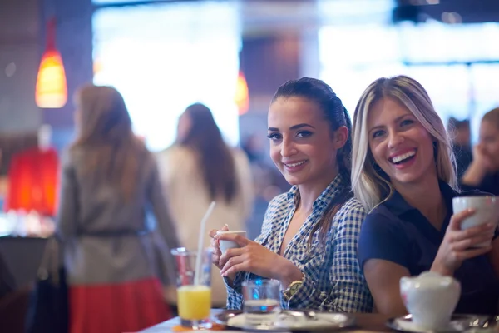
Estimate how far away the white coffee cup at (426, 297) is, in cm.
227.1
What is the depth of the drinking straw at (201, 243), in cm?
239.3
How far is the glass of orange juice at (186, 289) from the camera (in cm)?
238.5
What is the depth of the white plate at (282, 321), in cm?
235.4
